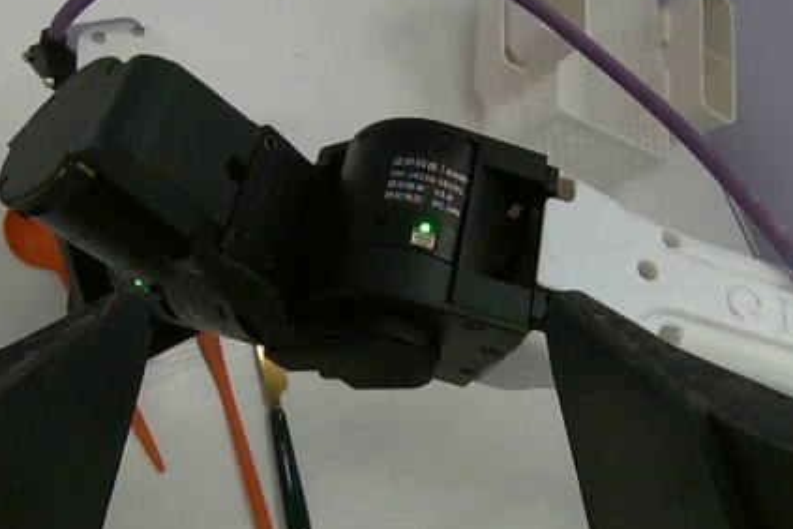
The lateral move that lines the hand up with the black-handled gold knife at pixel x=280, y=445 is 2.1 in to the left.
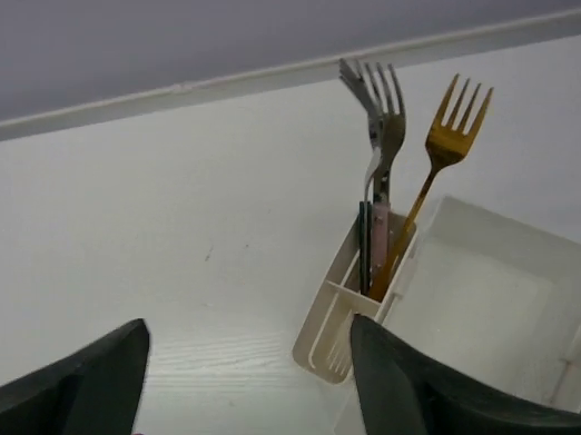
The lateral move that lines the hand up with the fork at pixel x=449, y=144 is 4.1 in to the right.
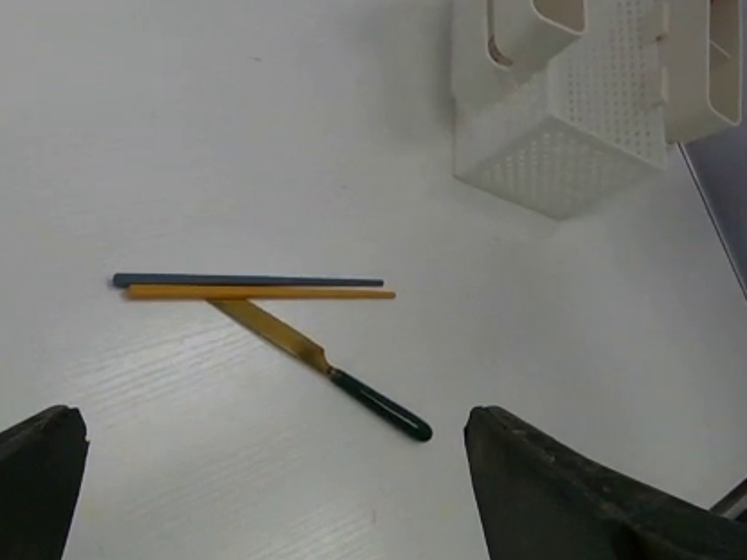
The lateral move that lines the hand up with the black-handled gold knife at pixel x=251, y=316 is 1.0 in to the left.
